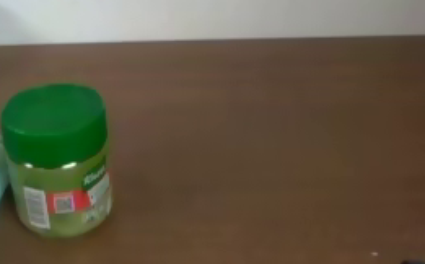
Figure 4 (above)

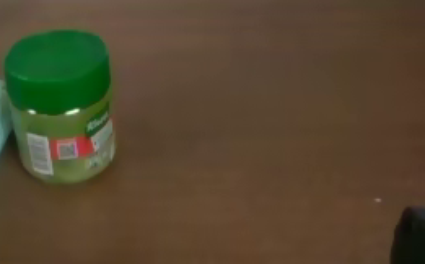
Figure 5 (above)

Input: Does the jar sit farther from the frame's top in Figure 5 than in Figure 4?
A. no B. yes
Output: A
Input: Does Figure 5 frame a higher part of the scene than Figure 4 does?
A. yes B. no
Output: B
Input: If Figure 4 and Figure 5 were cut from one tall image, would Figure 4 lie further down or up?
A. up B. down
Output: A
